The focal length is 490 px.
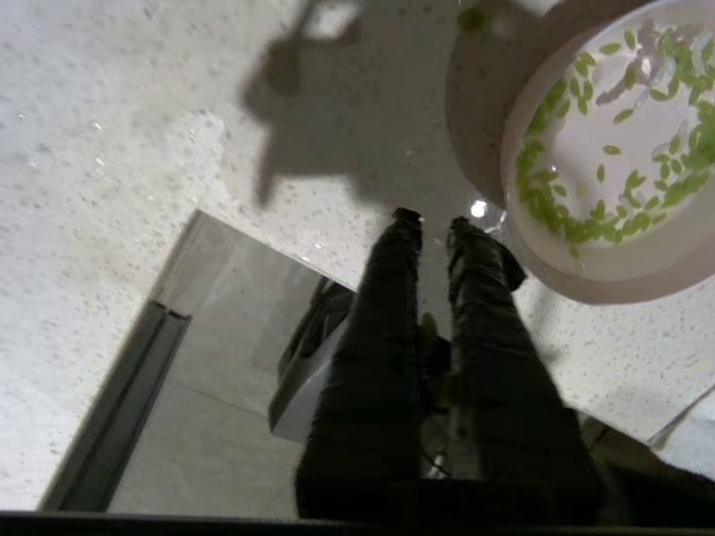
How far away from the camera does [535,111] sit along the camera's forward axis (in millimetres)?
193

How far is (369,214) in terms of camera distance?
232mm

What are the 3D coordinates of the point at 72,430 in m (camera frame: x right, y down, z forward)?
(-0.167, 0.096, 0.290)

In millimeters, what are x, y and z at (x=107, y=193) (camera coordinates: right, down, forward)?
(-112, -33, 222)

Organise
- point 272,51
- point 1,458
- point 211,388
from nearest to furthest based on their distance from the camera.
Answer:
point 272,51 → point 1,458 → point 211,388

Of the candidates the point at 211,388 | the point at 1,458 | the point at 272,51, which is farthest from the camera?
the point at 211,388

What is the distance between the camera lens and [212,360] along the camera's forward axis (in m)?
1.316

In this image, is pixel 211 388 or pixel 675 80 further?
pixel 211 388

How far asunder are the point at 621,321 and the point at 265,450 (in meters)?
1.455

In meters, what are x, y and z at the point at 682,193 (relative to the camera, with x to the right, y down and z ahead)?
(0.158, -0.036, 0.225)

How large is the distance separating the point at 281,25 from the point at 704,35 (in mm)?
178

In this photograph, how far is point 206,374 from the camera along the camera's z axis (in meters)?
1.346

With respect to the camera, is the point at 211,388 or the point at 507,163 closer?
the point at 507,163

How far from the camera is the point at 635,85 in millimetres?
206

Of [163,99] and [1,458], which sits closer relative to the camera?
[163,99]

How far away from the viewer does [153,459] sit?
1554mm

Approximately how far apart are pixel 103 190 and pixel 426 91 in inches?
5.88

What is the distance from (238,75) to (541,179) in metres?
0.140

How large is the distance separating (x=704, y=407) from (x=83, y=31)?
389 mm

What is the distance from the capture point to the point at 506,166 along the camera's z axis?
0.203 metres

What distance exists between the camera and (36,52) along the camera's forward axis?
19.4 cm

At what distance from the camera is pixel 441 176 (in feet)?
0.733

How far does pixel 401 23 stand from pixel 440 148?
54 millimetres
